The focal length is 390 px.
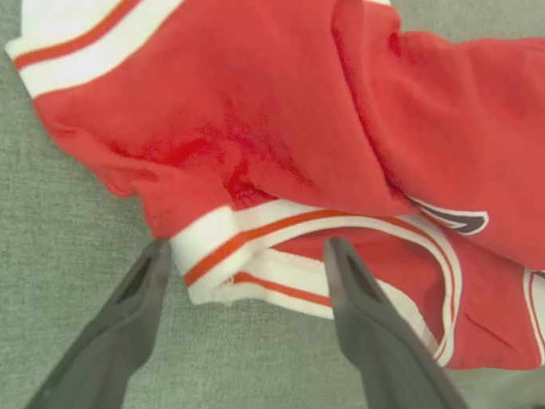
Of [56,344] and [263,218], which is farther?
[263,218]

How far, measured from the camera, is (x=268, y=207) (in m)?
0.141

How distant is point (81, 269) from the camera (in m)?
0.118

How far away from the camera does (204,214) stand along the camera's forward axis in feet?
0.381

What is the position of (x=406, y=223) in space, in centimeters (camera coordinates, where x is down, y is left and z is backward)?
(0.9, -5.9, -17.5)

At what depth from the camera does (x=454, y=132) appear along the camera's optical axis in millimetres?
167

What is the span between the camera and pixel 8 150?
0.365ft

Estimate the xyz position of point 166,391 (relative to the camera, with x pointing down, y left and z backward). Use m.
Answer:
(0.068, 0.038, -0.133)

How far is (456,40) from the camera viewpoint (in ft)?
0.717

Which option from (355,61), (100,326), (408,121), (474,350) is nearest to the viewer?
(100,326)

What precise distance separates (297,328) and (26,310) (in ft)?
0.342

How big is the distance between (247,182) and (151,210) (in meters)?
0.036

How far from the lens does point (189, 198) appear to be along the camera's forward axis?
117mm

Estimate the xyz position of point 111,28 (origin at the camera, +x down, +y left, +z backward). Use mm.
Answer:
(-53, 48, -117)

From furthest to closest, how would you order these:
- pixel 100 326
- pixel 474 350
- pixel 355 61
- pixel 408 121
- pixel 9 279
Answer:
1. pixel 474 350
2. pixel 408 121
3. pixel 355 61
4. pixel 9 279
5. pixel 100 326

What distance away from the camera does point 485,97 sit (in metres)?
0.189

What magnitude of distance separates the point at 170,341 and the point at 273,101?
9.0 cm

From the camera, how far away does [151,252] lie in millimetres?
97

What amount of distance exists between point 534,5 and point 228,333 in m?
0.292

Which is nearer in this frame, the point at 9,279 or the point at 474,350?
the point at 9,279

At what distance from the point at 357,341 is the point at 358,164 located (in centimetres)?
6.3

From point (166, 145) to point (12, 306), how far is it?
0.069 metres

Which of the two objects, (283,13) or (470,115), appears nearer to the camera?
(283,13)
